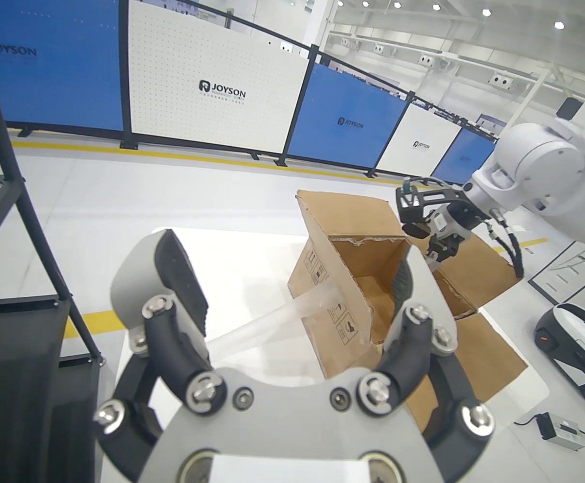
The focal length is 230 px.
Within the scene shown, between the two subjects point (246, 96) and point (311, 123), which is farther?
point (311, 123)

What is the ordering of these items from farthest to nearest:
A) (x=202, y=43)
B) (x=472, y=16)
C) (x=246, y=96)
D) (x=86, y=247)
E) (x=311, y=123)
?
(x=472, y=16) > (x=311, y=123) > (x=246, y=96) > (x=202, y=43) > (x=86, y=247)

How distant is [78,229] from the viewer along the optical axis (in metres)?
1.212

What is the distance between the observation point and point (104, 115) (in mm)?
1753

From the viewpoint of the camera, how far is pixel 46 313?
1.748 feet

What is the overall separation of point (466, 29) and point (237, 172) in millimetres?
6203

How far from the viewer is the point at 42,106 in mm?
1542

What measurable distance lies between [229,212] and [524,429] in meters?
2.285

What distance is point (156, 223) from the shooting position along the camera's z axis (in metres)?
1.429

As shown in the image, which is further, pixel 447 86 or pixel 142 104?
pixel 447 86

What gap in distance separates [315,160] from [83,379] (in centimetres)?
277.6

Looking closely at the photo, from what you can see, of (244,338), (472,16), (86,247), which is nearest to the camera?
(244,338)

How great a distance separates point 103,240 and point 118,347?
2.061 feet

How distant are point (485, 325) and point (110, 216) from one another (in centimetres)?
175.8

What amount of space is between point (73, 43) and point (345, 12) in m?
4.945

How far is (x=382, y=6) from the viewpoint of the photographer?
4209 millimetres

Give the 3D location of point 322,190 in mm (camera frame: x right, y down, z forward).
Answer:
(328, -558, 2521)

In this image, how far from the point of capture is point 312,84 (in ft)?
7.316

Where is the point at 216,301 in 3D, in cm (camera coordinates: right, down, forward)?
(-15.8, 12.5, 48.4)

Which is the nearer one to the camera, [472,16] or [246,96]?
[246,96]

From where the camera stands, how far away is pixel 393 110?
2741mm

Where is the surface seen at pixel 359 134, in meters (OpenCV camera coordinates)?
(0.822, -1.313, 2.814)

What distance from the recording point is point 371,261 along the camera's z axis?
2.026ft
